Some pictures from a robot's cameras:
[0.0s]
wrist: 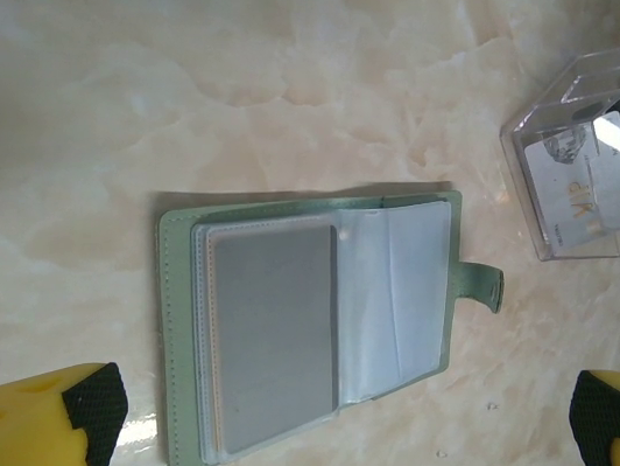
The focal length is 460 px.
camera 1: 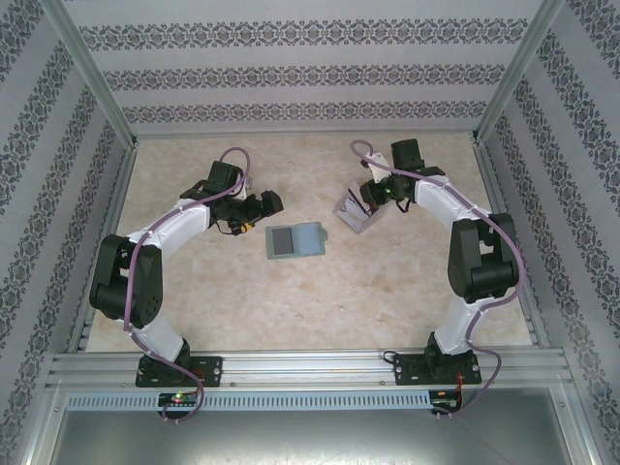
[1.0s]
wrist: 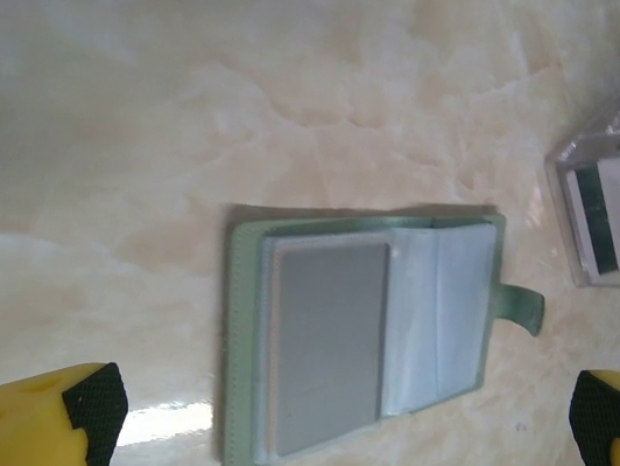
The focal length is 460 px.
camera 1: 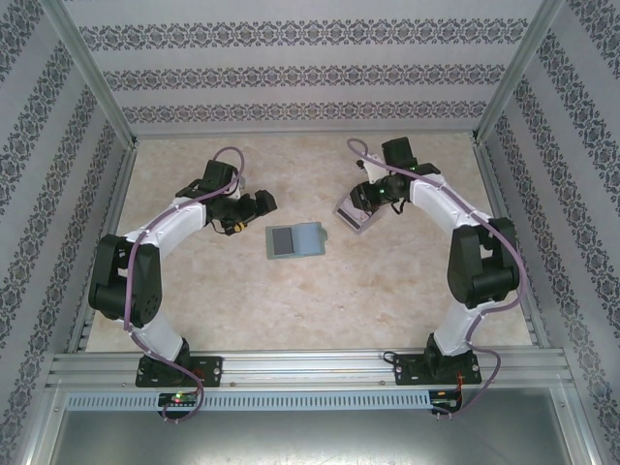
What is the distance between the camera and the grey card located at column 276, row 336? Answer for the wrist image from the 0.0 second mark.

19 centimetres

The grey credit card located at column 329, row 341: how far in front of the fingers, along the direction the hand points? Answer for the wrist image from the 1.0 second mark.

8 centimetres

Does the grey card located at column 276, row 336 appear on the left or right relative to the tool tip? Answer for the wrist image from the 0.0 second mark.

left

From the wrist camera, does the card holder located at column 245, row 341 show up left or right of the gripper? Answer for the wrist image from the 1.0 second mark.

left

